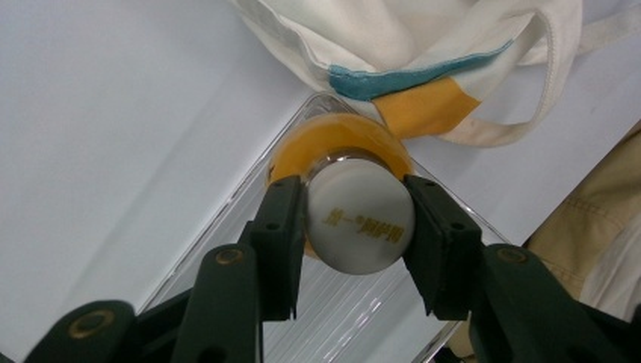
Estimate depth: the white cap located at (360,214). I need it in millimetres. Digits only.
86
Estimate depth: the spot at (165,330). I need it in millimetres. Digits only.
64
Estimate depth: the spot at (340,145). I need it in millimetres. Digits only.
119
Estimate depth: the spot at (102,93). I need it in millimetres. Digits only.
234
